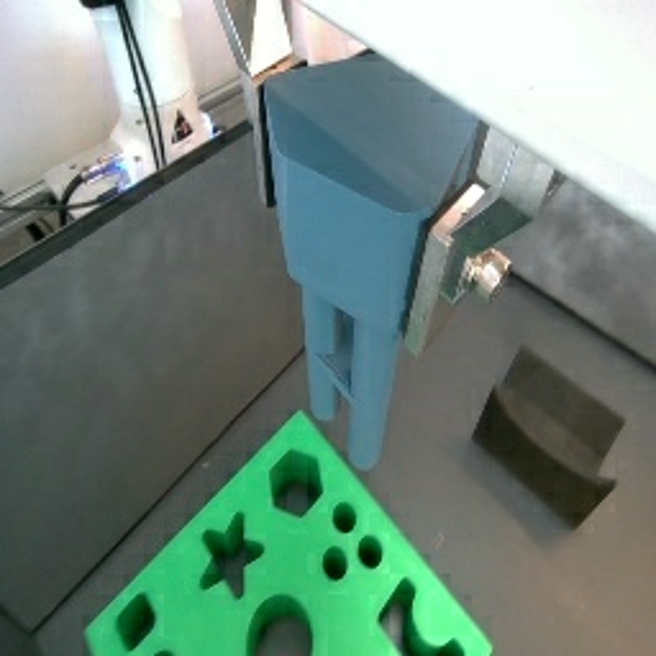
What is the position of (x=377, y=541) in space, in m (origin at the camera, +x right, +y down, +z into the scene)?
(0.051, 0.141, 0.356)

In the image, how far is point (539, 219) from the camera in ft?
1.893

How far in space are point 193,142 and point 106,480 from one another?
0.392 m

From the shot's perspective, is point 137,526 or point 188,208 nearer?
point 137,526

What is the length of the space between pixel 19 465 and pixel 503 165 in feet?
1.394

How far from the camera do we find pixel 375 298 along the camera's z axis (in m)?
0.133

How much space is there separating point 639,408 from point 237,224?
513 mm

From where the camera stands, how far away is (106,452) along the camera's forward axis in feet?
1.292

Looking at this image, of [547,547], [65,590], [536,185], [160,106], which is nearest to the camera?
[536,185]

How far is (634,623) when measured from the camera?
0.365 m

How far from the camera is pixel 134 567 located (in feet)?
1.278

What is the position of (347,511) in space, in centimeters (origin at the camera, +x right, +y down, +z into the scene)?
(2.5, 12.8, 37.9)

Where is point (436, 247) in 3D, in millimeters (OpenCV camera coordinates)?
(32, -17, 110)

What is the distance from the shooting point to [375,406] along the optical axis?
0.186 metres

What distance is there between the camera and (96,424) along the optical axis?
0.389 meters

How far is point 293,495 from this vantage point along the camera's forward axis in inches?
16.68

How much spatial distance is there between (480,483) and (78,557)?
411 mm

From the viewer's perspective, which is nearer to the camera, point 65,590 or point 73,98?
point 65,590

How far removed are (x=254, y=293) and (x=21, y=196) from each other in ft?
1.680

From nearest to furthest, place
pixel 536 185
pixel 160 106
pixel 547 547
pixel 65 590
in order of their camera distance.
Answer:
pixel 536 185 → pixel 65 590 → pixel 547 547 → pixel 160 106

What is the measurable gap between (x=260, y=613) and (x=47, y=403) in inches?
9.49

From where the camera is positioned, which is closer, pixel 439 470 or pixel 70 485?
pixel 70 485

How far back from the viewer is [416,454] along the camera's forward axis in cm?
45.1
